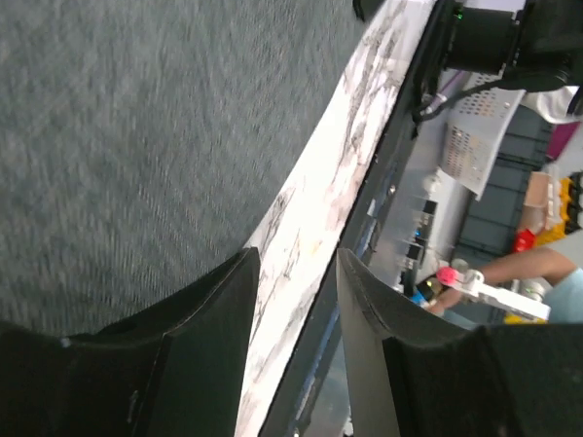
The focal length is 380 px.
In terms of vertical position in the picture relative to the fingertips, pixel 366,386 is further down.
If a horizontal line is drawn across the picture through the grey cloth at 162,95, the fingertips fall below it.
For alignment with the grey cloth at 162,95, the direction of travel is left.
